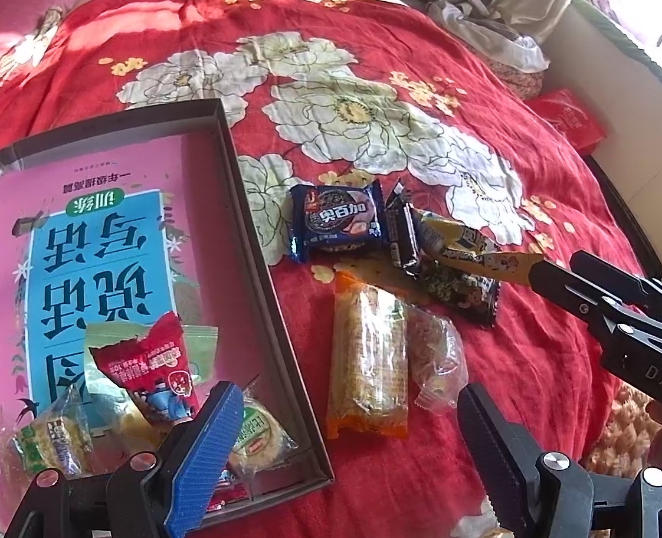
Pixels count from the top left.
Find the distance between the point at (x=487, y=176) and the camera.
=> It's roughly 33.3 centimetres from the lens.
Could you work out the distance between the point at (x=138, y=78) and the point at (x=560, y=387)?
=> Roughly 51.0 centimetres in a straight line.
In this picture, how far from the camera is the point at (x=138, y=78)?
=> Approximately 32.4 centimetres.
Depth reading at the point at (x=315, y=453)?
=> 17.3 centimetres.
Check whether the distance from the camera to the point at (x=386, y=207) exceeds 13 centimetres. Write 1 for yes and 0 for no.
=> 1
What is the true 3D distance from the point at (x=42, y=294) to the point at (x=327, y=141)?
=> roughly 26.5 centimetres
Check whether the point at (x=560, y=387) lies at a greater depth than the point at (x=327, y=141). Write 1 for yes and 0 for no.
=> 0
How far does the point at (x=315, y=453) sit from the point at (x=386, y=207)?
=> Estimated: 17.9 centimetres.
